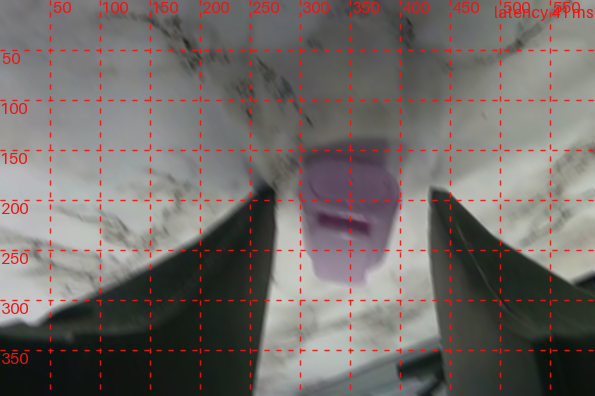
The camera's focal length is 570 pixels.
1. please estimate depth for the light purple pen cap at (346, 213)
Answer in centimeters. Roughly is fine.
13
